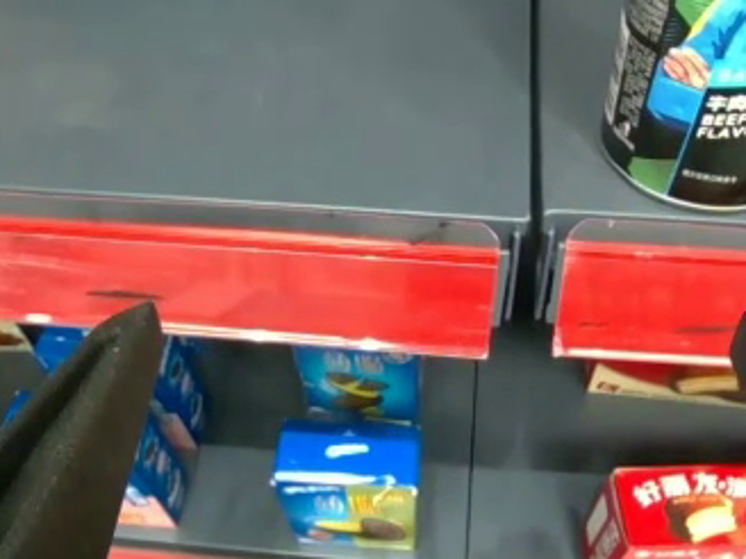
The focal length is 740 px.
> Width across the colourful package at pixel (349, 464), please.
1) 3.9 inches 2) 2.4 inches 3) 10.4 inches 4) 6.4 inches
1
